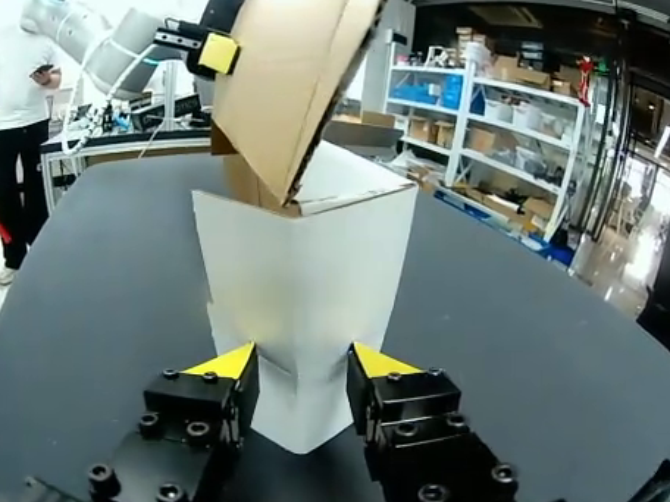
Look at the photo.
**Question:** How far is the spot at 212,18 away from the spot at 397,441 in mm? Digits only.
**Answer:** 329

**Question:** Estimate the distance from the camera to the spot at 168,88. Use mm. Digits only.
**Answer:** 1051

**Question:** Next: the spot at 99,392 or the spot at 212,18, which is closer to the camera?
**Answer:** spot at 99,392

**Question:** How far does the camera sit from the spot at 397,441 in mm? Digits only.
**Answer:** 64

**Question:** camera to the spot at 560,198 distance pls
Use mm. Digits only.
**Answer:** 1887

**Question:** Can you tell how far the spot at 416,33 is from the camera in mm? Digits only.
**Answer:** 3236

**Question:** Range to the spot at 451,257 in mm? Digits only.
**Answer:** 386

